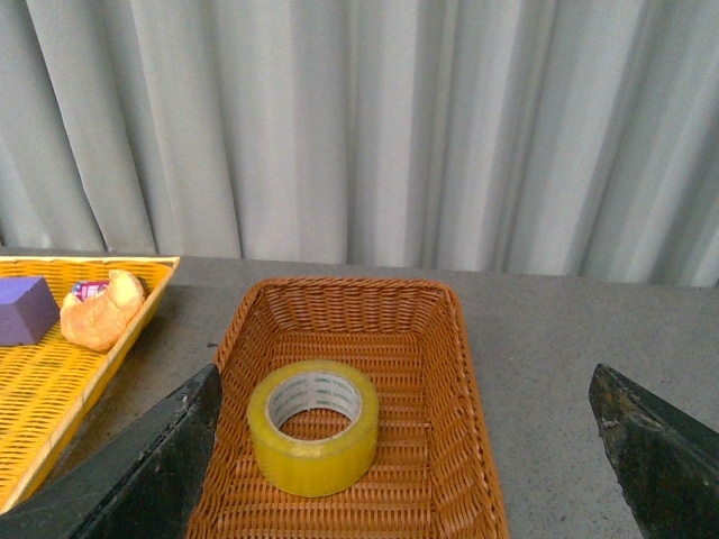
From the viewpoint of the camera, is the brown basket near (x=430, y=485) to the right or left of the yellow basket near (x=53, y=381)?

right

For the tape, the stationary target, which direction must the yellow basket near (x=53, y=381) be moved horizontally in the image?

right

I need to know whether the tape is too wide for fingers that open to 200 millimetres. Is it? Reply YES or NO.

NO

